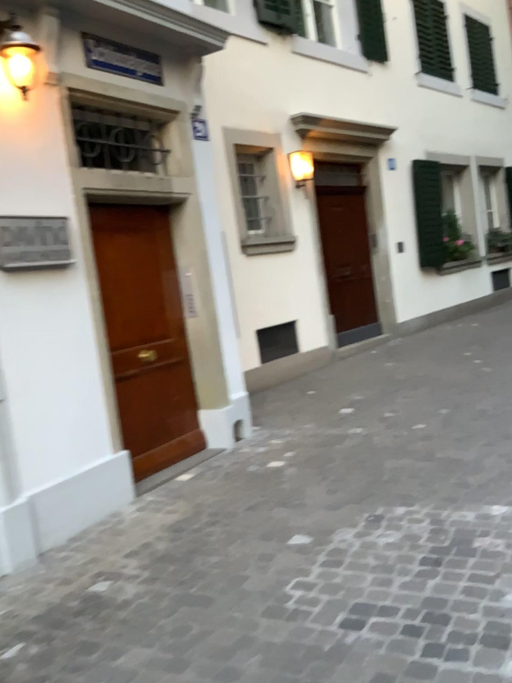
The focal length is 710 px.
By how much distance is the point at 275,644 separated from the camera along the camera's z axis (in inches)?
102

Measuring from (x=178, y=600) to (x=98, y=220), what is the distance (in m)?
2.61

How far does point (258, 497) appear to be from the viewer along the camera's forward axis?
13.6 feet

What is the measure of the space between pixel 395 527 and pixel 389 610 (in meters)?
0.80

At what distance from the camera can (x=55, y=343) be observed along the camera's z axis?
4.01m

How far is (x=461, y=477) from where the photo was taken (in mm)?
4063

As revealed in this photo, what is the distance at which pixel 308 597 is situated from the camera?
2.90 m

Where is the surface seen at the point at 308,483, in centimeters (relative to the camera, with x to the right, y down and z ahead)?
(31, 84, 427)

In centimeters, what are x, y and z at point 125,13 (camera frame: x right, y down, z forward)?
(-80, -200, 429)

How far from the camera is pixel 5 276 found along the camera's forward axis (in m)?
3.69

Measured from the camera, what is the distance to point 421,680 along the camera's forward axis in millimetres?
2275

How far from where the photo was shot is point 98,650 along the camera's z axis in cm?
271

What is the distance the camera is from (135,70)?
470cm

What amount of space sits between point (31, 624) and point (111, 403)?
5.71 feet

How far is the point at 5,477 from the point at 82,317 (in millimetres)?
1036

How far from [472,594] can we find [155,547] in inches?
62.1

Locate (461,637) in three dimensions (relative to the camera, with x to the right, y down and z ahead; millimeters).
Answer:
(708, 1015, 2486)
